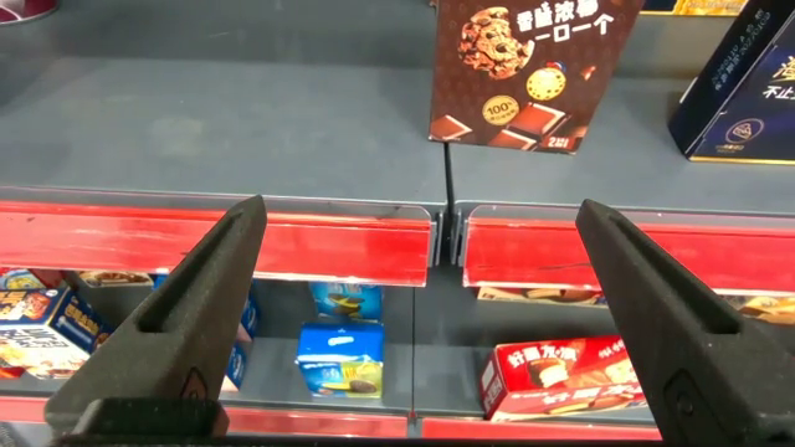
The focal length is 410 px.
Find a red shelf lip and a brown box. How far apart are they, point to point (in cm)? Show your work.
Red shelf lip: pixel (321, 247), depth ≈ 22.4 cm
Brown box: pixel (528, 51), depth ≈ 19.8 cm
Difference across the image ≈ 14.4 cm
Depth difference = 22.4 - 19.8 = 2.6 cm
Distance = sqrt(difference across the image^2 + depth difference^2) = sqrt(14.4^2 + 2.6^2) = 14.6 cm
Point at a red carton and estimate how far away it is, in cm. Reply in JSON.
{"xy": [555, 378], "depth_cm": 45.2}
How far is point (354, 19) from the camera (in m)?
0.361
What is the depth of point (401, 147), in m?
0.247
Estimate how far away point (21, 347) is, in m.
0.480
